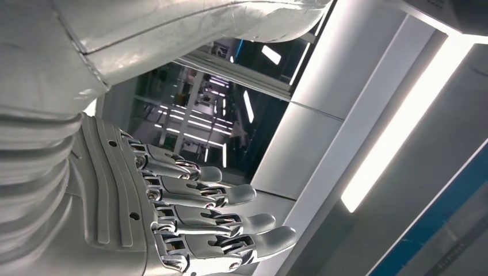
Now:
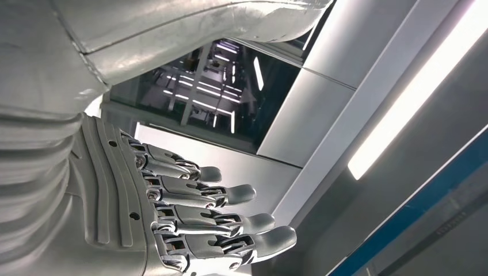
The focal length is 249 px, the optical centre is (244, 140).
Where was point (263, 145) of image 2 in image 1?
[256, 178]
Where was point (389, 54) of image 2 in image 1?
[373, 87]
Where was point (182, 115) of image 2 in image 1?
[174, 147]
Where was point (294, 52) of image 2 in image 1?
[281, 87]
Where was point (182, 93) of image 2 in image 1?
[173, 127]
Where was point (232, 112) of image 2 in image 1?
[223, 145]
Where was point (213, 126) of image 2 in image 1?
[205, 160]
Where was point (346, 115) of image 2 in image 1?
[336, 145]
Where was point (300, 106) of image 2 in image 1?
[290, 138]
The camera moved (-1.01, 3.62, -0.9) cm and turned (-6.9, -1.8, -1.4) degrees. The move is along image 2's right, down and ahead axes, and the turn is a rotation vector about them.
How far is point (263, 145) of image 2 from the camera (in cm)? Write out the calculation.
Match in image 1: (256, 178)
Lens distortion: small
Corrected for the turn = (256, 178) rotated by (6.9, 1.8, 1.4) degrees = (263, 148)
Shift in y = 148 - 145 = 3 px, too small to triangulate
Estimated depth ≈ 328.4 cm
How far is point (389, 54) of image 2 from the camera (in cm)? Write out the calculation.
Match in image 1: (373, 87)
Lens distortion: small
Corrected for the turn = (373, 87) rotated by (6.9, 1.8, 1.4) degrees = (389, 57)
Shift in y = 57 - 54 = 3 px, too small to triangulate
Estimated depth ≈ 259.7 cm
